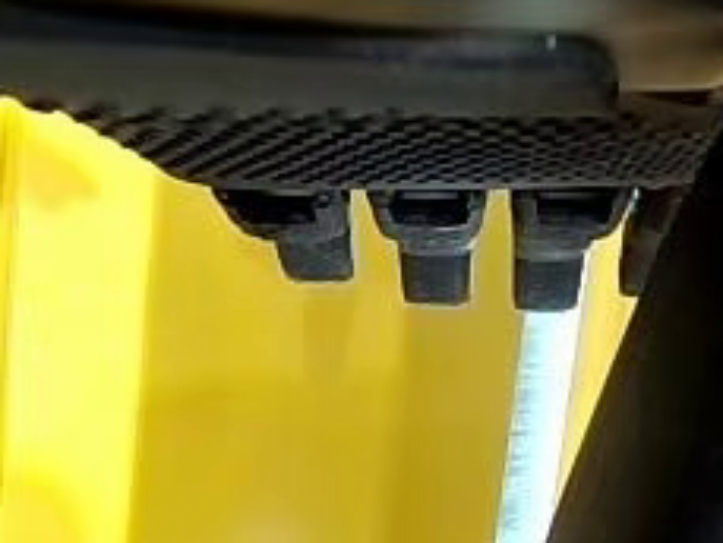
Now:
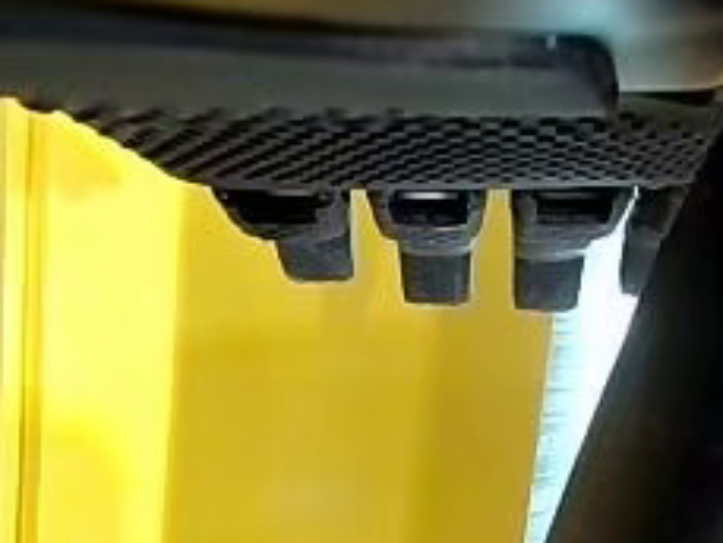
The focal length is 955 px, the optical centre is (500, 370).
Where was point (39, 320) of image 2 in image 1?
[2, 365]
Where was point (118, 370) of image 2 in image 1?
[80, 415]
